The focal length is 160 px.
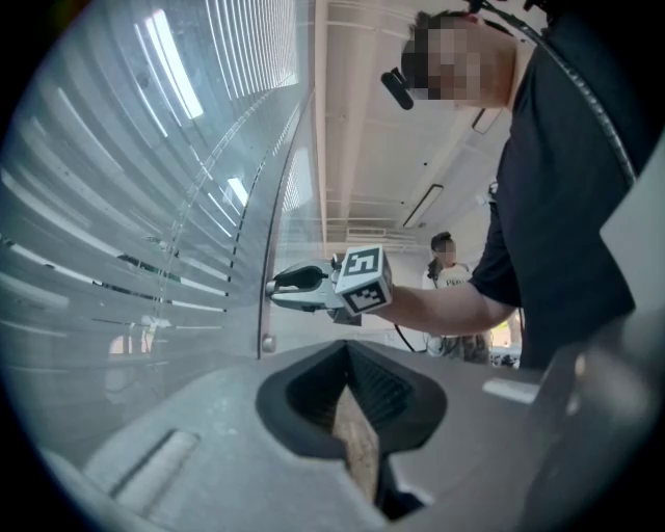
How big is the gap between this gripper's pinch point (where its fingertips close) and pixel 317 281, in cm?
19.0

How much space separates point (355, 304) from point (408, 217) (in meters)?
3.034

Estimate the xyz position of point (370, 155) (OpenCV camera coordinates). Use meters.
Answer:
(0.566, -1.772, 2.182)

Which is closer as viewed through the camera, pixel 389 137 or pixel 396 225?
pixel 389 137

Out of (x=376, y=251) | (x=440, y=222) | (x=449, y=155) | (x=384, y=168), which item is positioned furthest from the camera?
(x=440, y=222)

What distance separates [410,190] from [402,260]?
1.778 meters

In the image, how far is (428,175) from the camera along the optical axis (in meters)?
2.302

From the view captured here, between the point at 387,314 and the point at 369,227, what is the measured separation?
3.705 metres

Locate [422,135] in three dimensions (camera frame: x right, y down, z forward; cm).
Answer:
(128.2, -191.4, 173.0)

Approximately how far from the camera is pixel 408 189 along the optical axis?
2.793 meters

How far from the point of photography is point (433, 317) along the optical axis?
26.2 centimetres

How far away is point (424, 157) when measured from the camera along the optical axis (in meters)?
2.074

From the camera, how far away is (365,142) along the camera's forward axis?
6.482 feet

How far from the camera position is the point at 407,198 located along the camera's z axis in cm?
304.5

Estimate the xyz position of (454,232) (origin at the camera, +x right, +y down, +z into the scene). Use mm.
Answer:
(2897, -809, 3225)

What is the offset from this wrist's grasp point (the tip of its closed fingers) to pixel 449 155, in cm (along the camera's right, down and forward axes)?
(170.3, -170.8, 163.7)

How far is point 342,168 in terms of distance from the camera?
252.2 centimetres

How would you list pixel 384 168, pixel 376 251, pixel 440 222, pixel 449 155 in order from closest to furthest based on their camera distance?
pixel 376 251 < pixel 449 155 < pixel 384 168 < pixel 440 222

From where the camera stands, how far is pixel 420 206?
7.759ft

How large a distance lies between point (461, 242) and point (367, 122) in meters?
3.160

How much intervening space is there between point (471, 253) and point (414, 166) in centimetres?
219.0

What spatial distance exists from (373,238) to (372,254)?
355.1 cm

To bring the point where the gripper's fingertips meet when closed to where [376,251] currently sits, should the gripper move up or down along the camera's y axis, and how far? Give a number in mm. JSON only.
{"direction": "up", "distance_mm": 73}

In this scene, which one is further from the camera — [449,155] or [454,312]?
[449,155]

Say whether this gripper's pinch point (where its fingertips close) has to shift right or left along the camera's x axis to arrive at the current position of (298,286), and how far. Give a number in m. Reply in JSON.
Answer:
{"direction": "left", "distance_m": 0.079}

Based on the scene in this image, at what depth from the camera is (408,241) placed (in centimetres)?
370.0
